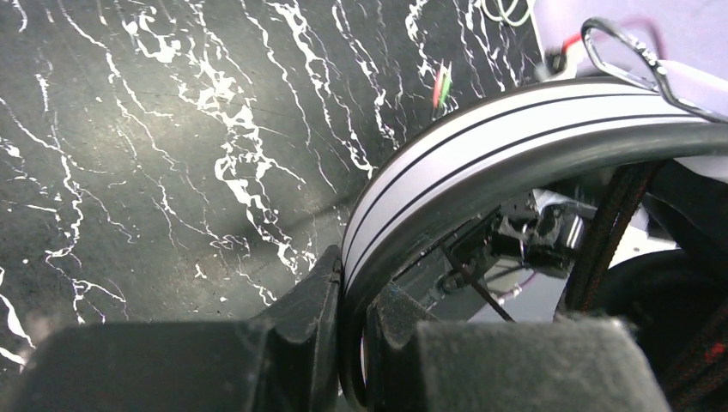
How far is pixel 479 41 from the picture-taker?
1.706ft

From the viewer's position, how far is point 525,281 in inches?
23.22

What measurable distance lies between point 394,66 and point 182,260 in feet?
1.044

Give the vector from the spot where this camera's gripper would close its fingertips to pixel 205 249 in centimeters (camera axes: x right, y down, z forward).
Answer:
(-13.9, 1.9, 19.5)

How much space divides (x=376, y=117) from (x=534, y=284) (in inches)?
15.37

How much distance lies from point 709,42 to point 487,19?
11.25 inches

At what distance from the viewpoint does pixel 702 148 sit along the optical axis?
7.1 centimetres

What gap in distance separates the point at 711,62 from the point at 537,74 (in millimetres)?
210

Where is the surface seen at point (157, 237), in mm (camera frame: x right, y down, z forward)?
(-175, 24, 323)

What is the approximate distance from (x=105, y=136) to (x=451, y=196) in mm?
320

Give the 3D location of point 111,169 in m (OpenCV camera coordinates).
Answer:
(-0.202, -0.033, 0.302)

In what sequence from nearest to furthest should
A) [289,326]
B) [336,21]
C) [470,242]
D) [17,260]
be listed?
1. [289,326]
2. [17,260]
3. [336,21]
4. [470,242]

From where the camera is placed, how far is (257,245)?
1.214ft

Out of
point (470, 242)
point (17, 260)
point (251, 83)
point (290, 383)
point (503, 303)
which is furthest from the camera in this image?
point (503, 303)

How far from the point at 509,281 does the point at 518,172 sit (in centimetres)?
55.0

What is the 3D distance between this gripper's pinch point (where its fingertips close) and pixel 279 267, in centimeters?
25.0

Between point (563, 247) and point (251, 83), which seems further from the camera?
point (563, 247)

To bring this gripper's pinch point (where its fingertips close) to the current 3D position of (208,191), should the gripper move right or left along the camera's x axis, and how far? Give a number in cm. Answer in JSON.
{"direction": "left", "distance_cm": 13.6}

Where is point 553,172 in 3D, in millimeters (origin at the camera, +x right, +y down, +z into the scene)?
(39, -7, 73)

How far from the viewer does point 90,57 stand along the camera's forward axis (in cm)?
29.1

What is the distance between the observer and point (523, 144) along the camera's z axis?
77mm

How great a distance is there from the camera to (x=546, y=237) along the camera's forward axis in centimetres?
44.5

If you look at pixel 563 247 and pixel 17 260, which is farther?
pixel 563 247

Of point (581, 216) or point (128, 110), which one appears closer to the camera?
point (128, 110)

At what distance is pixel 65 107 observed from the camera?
0.934 feet

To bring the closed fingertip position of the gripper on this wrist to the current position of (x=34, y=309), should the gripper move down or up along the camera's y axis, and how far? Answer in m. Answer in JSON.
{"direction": "down", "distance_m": 0.059}

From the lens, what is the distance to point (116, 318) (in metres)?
0.310
